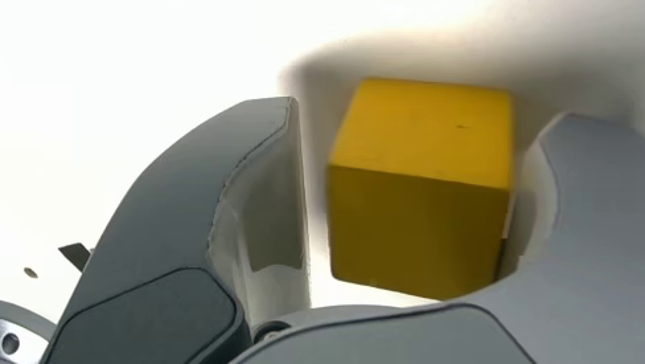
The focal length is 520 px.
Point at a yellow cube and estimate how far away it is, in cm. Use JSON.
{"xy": [420, 166], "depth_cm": 11.3}
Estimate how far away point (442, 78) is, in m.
0.139
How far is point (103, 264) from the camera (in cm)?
7.8
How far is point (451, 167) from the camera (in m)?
0.112
